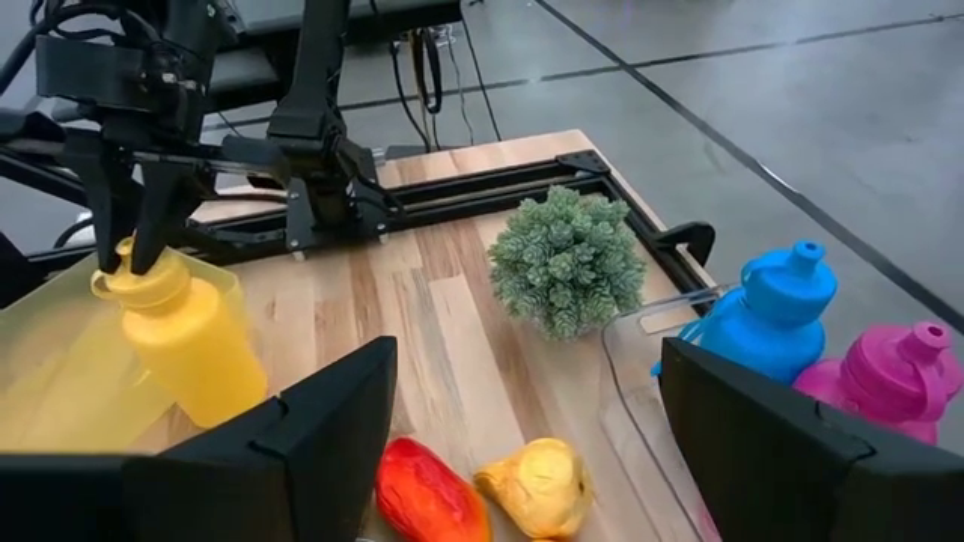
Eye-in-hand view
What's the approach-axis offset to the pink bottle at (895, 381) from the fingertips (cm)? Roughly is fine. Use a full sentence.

For the fingertips to be even with the pink bottle at (895, 381), the arm must advance 12 centimetres.

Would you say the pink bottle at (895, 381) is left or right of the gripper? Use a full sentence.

With respect to the fingers, the pink bottle at (895, 381) is located on the right.

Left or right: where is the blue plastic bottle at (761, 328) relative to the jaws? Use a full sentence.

To grasp the blue plastic bottle at (761, 328), the jaws have to slide right.

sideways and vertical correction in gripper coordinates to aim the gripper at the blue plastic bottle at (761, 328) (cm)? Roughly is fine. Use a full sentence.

It's 18 centimetres to the right and 9 centimetres down in the gripper's frame.

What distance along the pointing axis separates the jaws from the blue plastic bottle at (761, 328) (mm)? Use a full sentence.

Counting only the direction the gripper points, the blue plastic bottle at (761, 328) is ahead of the jaw tips by 197 millimetres.

